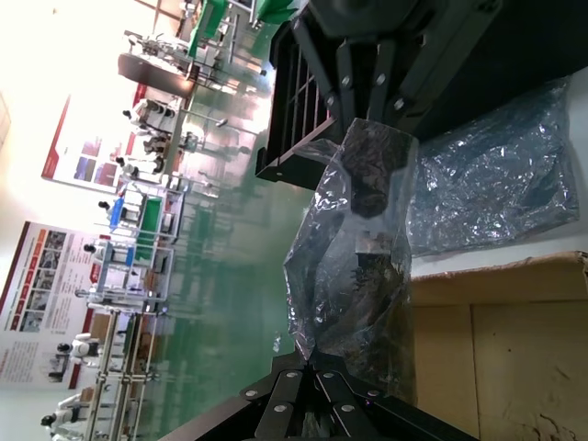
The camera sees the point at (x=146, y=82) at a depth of 290 inches.
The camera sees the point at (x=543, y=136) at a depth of 15 inches.
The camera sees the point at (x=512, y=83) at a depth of 15 inches.
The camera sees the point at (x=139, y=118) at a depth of 187 inches.
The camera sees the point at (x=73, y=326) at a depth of 259 inches.
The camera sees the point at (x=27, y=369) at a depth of 244 inches.
